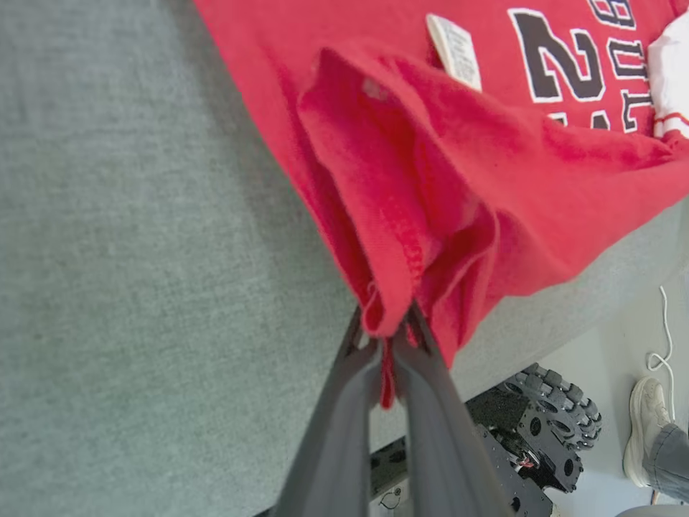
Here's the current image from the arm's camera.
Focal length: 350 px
Input: Could you estimate how far point (x=157, y=190) is from the camera, in centimeters? Leave out the unit.
Output: 9.6
Input: Could you estimate how far point (x=100, y=287) is from the camera, in centimeters? Leave out the unit.
Output: 9.1
Input: Could you estimate how far point (x=204, y=226) is from the camera, in centimeters? Leave out the unit.
Output: 10.1
